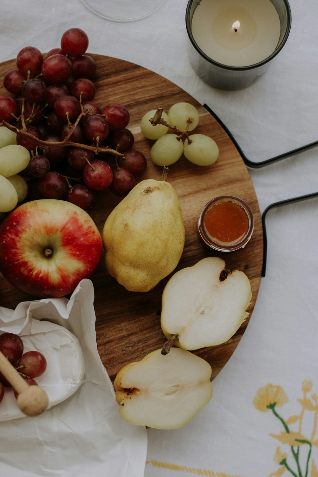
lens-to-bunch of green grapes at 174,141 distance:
48.2 centimeters
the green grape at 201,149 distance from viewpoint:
48.0 centimeters
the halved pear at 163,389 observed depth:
47.8 centimeters
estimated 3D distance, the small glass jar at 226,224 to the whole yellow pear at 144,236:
7.5 centimeters
